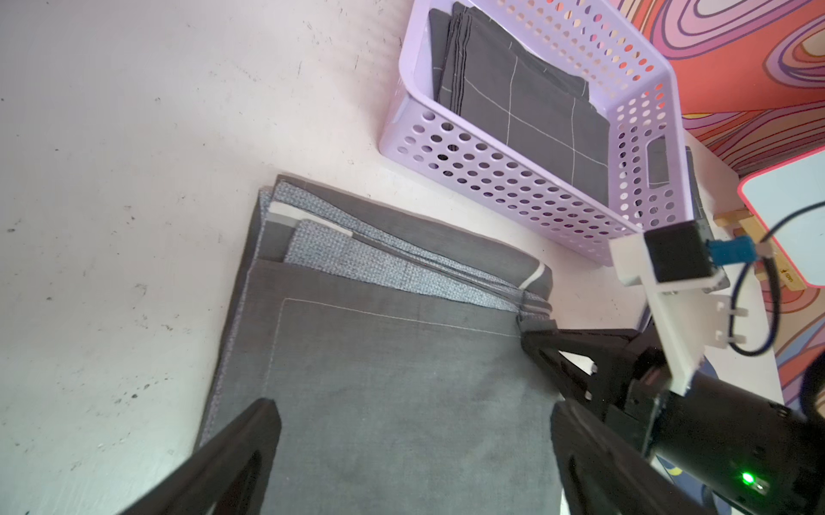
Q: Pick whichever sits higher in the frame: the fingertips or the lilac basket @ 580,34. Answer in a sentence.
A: In the frame, the lilac basket @ 580,34 appears higher than the fingertips.
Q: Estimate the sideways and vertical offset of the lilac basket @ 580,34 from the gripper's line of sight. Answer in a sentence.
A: For a straight-on approach to the lilac basket, shift the end effector 20 cm to the right and 15 cm up.
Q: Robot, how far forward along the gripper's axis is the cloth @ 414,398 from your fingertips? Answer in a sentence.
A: Counting only the direction the gripper points, the cloth @ 414,398 is ahead of the jaw tips by 7 cm.
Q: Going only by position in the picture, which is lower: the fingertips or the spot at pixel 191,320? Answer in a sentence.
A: In the picture, the fingertips appear lower than the spot at pixel 191,320.
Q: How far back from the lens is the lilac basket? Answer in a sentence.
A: Looking through the camera, the lilac basket is about 35 cm away.
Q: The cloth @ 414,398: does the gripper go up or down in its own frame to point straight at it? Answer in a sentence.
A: For pointing at the cloth @ 414,398, the required vertical shift in the gripper frame is down.
